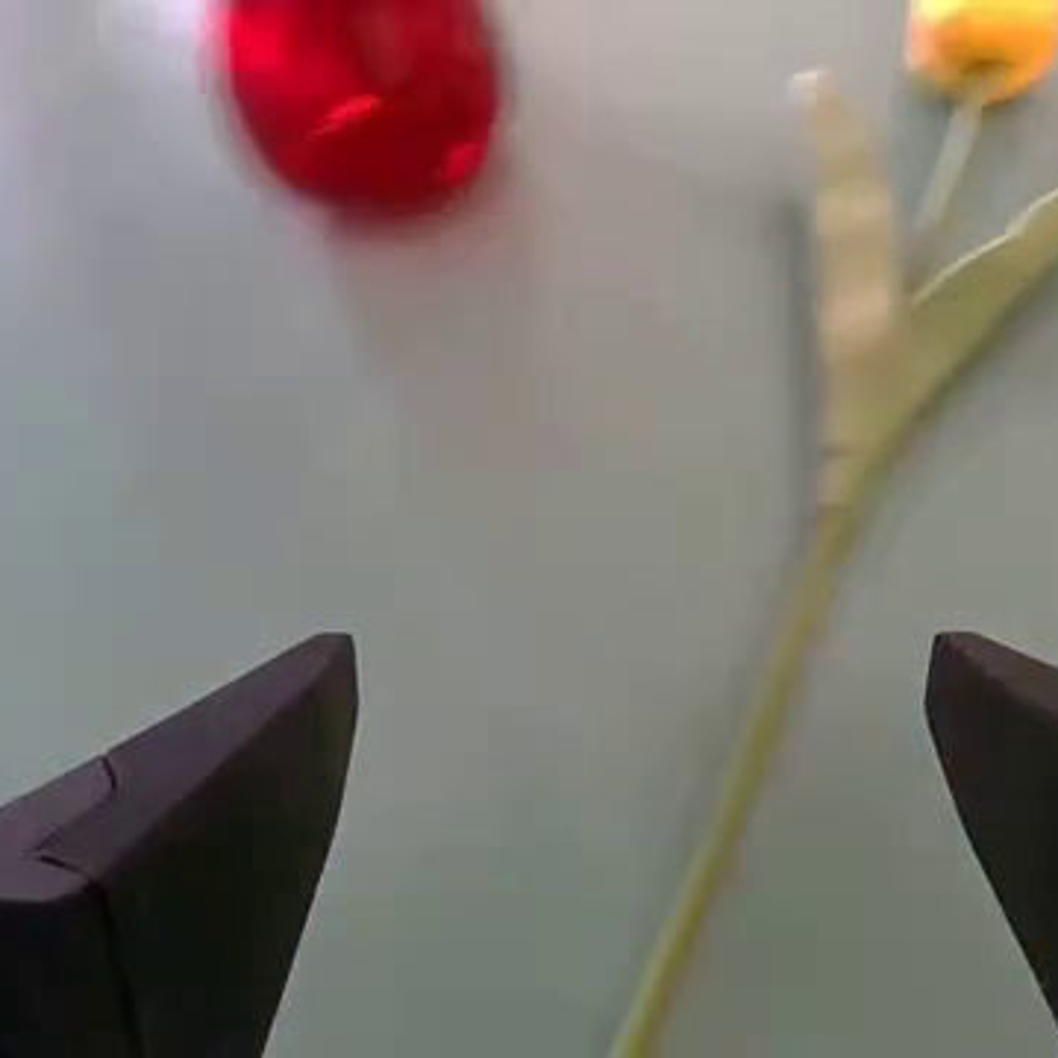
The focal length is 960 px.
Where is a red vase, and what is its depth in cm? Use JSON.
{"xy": [362, 74], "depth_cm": 21.0}
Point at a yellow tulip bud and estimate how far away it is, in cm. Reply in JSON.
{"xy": [983, 42], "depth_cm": 21.9}
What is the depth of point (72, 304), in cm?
24.7
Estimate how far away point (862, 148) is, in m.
0.237
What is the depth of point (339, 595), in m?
0.209
